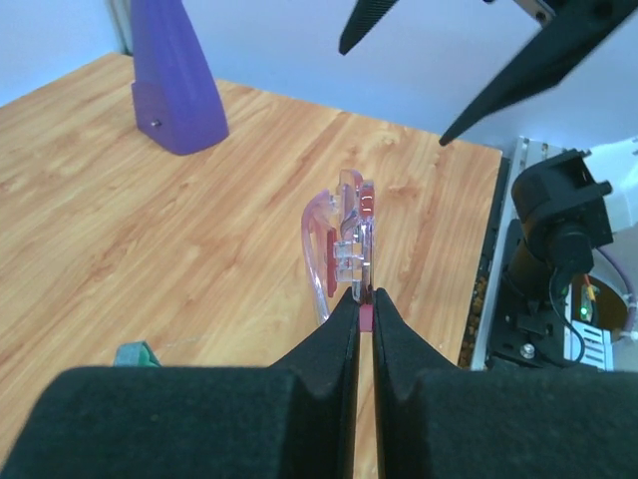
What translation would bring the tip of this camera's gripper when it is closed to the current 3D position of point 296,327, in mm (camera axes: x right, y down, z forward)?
(-37, 64, 265)

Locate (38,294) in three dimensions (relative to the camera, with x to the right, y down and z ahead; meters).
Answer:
(-0.266, 0.053, 0.439)

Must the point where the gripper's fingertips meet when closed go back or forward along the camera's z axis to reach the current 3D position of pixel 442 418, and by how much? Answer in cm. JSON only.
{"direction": "back", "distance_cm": 11.7}

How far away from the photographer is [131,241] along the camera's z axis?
1.607ft

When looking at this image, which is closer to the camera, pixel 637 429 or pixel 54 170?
pixel 637 429

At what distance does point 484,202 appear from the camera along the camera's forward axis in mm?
544

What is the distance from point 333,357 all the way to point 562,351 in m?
0.39

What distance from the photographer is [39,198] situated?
53.7 centimetres

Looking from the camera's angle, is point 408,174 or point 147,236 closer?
point 147,236

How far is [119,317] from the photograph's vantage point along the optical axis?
0.42 meters

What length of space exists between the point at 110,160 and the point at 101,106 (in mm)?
146

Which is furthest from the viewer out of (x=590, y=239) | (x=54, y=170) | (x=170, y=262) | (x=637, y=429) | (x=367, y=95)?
(x=367, y=95)

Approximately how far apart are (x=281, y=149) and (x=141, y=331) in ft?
1.03

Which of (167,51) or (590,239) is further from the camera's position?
(167,51)

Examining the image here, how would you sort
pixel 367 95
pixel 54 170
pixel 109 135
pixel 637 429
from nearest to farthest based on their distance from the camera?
pixel 637 429
pixel 54 170
pixel 109 135
pixel 367 95

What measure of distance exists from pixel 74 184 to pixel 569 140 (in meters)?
0.69

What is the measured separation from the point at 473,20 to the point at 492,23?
2.7 centimetres

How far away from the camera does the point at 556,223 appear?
0.34 metres

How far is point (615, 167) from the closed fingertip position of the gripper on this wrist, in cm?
29.0

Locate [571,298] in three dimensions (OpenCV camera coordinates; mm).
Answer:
(273, 64, 436)

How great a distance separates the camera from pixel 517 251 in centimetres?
40.7

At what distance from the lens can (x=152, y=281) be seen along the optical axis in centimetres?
45.1

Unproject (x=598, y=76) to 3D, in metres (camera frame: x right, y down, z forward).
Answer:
(0.385, -0.225, 0.552)

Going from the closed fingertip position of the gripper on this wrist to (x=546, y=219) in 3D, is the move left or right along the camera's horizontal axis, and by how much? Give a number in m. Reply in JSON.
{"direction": "right", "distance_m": 0.170}

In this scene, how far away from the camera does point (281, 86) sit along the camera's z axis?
77.1 cm

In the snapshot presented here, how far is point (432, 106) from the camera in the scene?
674mm

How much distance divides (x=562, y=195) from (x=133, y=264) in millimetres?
417
